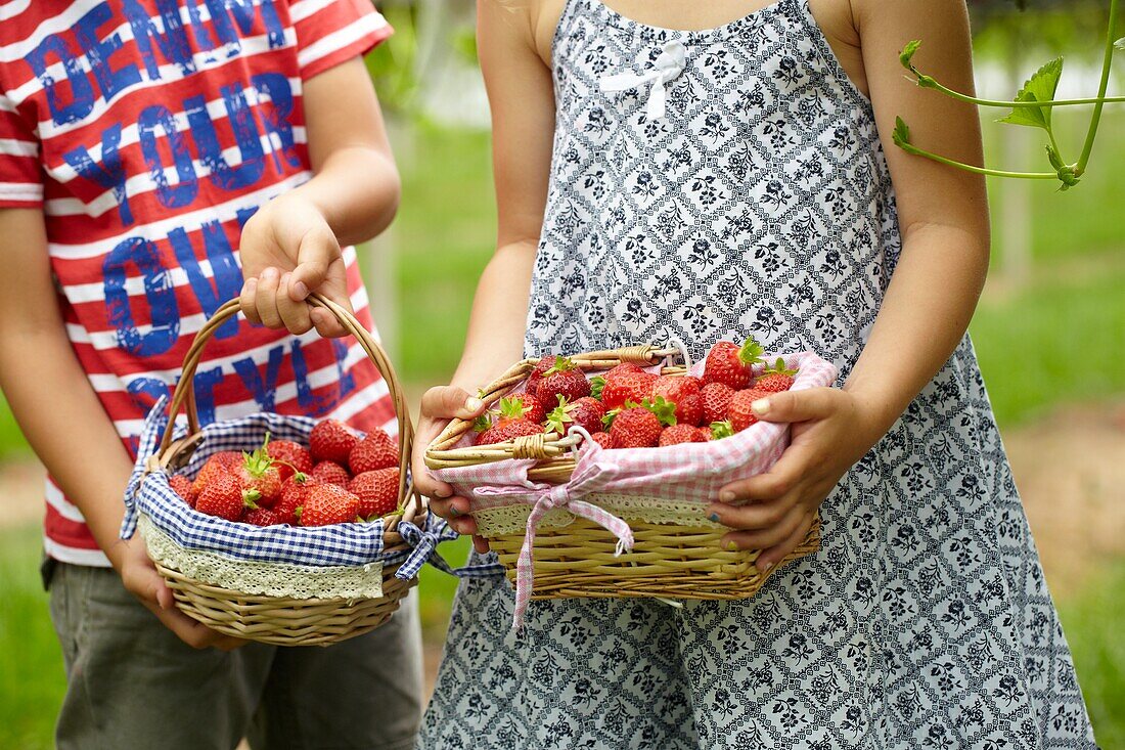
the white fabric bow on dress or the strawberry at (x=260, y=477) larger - The white fabric bow on dress
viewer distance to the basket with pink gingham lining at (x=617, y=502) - 4 feet
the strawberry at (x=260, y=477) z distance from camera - 5 feet
